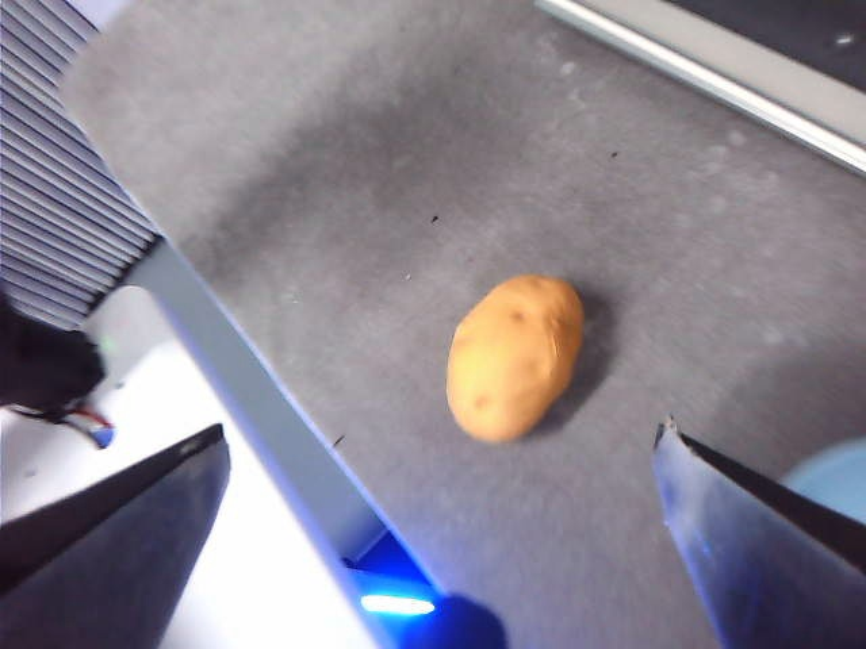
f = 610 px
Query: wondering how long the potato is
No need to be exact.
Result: approximately 0.09 meters
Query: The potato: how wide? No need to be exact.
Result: approximately 0.06 meters
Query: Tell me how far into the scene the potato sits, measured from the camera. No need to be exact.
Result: approximately 0.30 meters
